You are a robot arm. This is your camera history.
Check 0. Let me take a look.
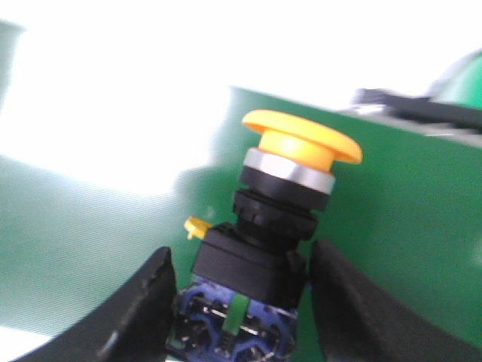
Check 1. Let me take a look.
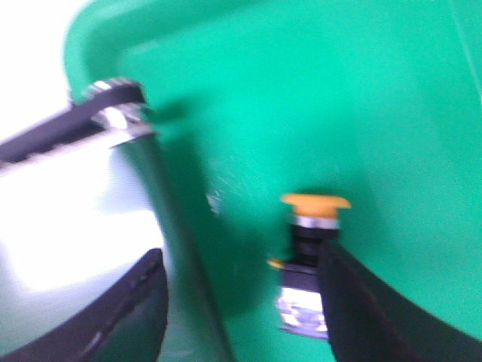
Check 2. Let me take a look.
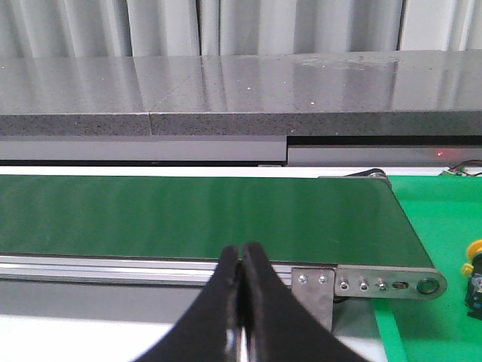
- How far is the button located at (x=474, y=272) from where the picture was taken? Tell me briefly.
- About 13.0 inches.
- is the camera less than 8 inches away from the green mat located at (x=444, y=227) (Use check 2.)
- No
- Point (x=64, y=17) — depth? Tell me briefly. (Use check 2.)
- Somewhere near 45.9 inches.
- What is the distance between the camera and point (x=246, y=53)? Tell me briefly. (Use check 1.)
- Roughly 9.4 inches from the viewpoint.
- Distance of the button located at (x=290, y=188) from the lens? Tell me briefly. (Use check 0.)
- Around 4.1 inches.
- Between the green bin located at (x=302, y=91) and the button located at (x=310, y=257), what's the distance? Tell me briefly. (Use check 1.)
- Estimated: 4.1 inches.
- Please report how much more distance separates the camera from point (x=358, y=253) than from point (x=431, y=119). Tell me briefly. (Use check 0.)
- My estimate is 3.1 inches.
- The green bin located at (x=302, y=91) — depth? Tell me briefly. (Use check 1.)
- I'd say 9.4 inches.
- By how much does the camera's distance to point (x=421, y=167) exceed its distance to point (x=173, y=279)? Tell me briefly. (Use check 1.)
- My estimate is 2.5 inches.
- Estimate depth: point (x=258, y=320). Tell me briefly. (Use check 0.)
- The camera is 4.0 inches from point (x=258, y=320).
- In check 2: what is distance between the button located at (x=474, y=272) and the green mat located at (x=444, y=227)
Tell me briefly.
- I'd say 4.9 inches.
